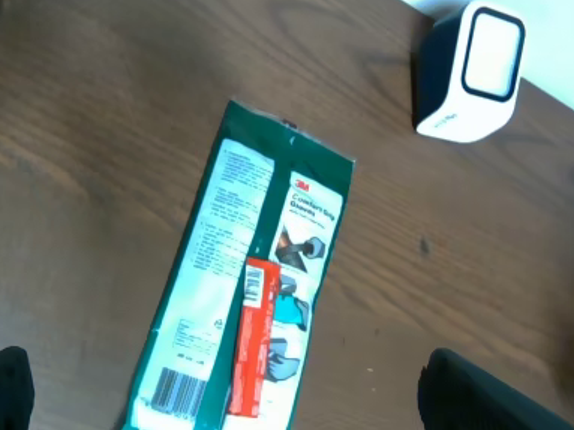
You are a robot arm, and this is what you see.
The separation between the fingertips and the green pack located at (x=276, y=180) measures 13.7 inches.
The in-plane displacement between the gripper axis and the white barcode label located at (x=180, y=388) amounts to 1.3 inches to the left and 8.5 inches down.
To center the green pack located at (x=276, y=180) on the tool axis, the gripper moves 1.9 inches to the right and 4.0 inches down.
